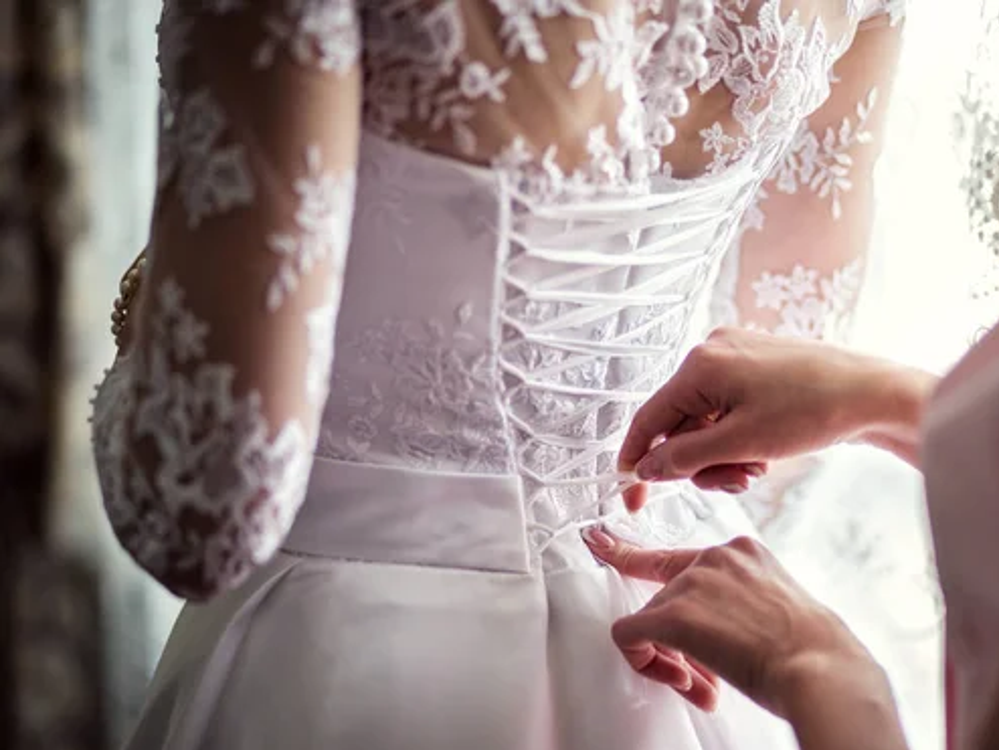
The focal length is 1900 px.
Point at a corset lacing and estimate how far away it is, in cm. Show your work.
Position in the image: (579, 306)
Edge pixels: (530, 536), (648, 197)
Size in the image = sqrt((648 - 530)^2 + (536 - 197)^2) = 359 px
True size: about 19.4 cm
Distance = focal length * true size / size in the image = 1900 * 19.4 / 359 = 102.7 cm
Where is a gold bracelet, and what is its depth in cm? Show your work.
Position in the image: (126, 296)
Edge pixels: (114, 340), (142, 251)
Size in the image = sqrt((142 - 114)^2 + (340 - 251)^2) = 93 px
True size: about 5.4 cm
Distance = focal length * true size / size in the image = 1900 * 5.4 / 93 = 110.3 cm
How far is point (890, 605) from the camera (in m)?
1.240
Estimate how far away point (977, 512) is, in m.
0.780
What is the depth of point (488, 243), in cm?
95.2
